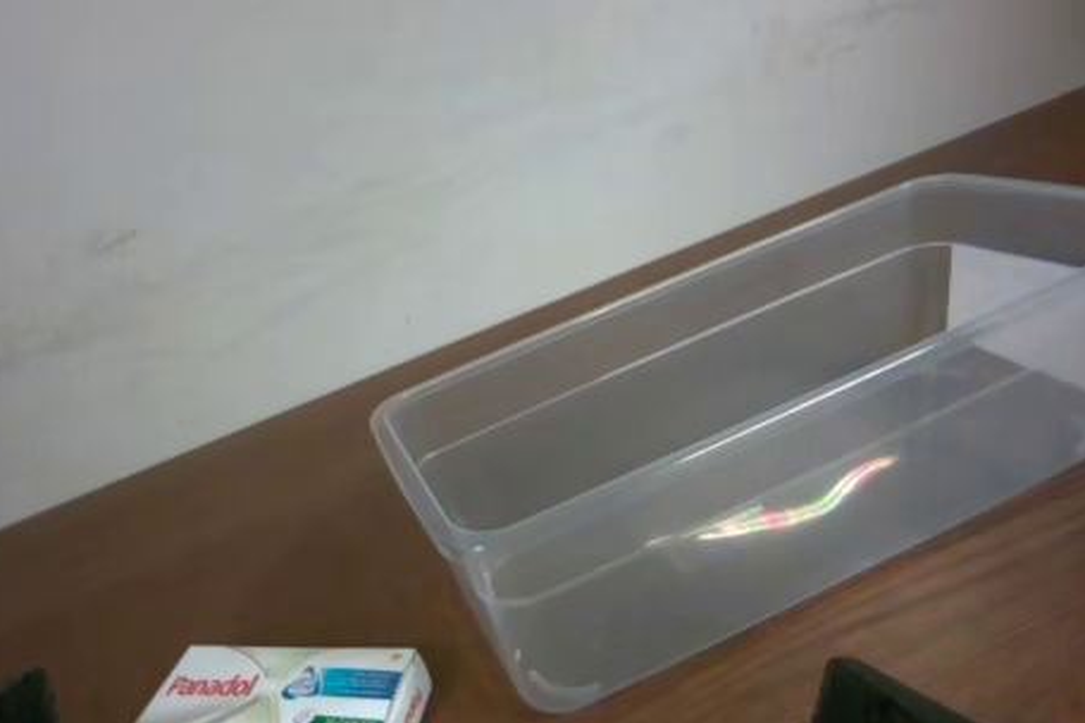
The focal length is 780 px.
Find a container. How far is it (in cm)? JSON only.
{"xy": [666, 466], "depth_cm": 25.6}
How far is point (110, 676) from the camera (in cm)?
40.7
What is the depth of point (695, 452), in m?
0.256
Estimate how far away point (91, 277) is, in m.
0.559
